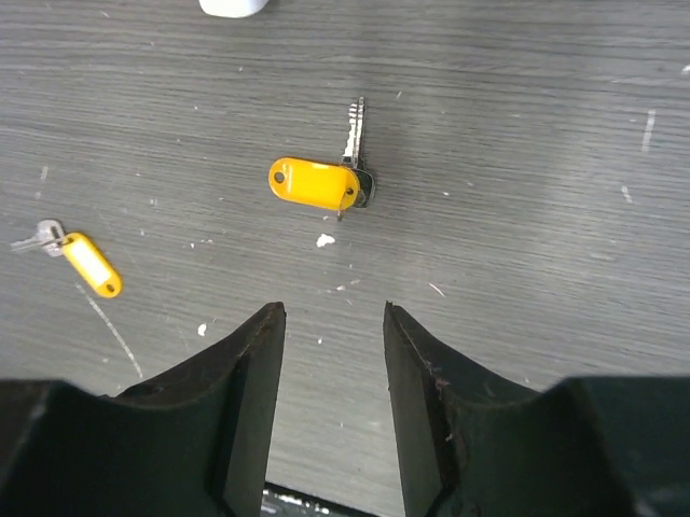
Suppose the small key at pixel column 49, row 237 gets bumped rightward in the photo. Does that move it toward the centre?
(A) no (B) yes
(B)
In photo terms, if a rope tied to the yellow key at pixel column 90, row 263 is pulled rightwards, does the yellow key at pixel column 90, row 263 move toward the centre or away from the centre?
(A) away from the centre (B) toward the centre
(B)
